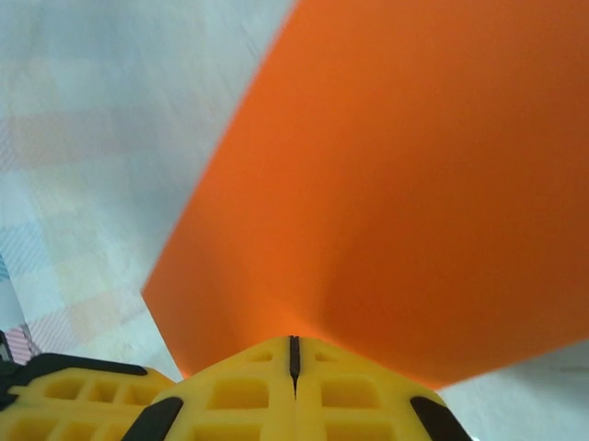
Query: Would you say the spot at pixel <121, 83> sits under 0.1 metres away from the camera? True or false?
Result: false
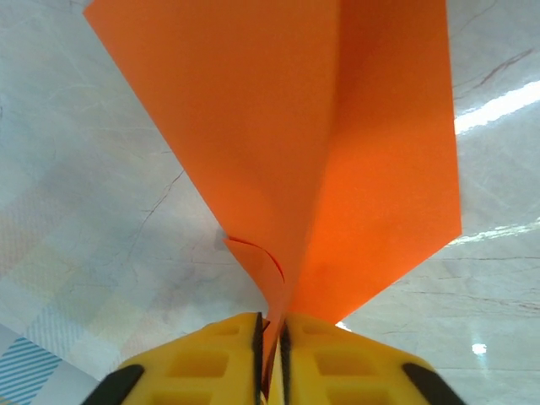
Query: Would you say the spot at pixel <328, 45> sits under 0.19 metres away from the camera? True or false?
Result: true
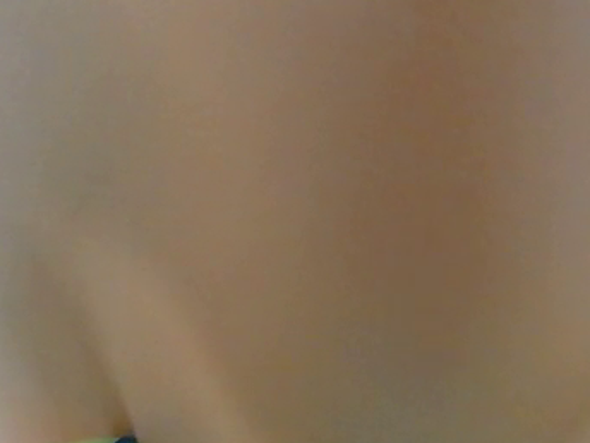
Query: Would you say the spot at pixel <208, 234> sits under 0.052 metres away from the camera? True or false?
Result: false
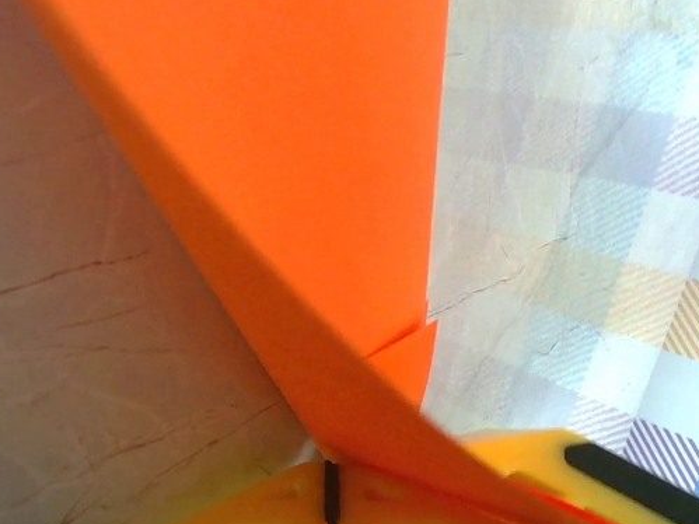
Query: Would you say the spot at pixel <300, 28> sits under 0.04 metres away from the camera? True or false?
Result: false
